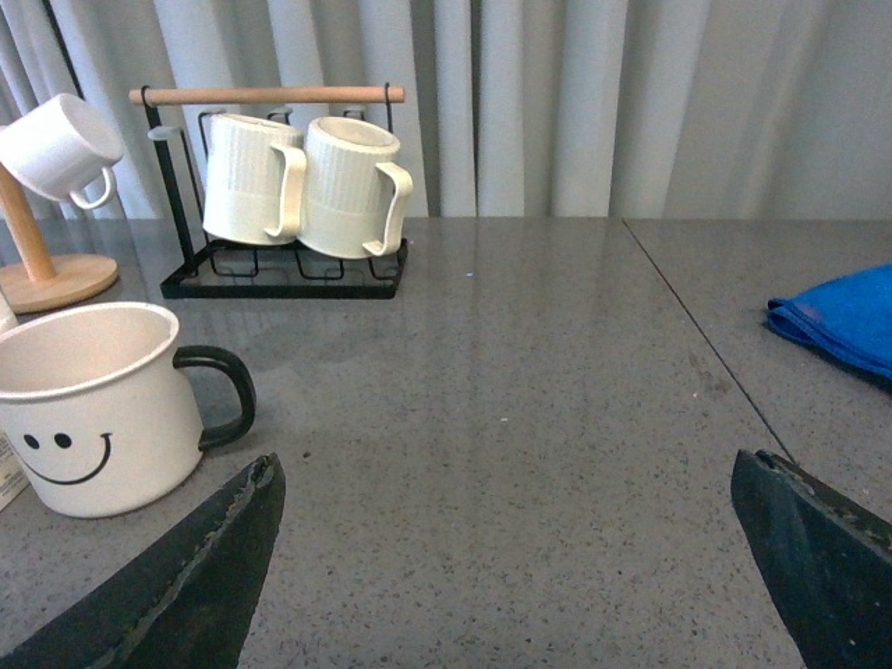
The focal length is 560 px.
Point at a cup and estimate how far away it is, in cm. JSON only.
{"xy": [101, 418], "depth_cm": 26.1}
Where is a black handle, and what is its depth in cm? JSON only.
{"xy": [190, 356], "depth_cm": 29.1}
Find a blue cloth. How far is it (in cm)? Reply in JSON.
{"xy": [841, 317], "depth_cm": 42.3}
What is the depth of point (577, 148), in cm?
69.4
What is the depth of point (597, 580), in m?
0.257
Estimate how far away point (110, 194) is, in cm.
49.7
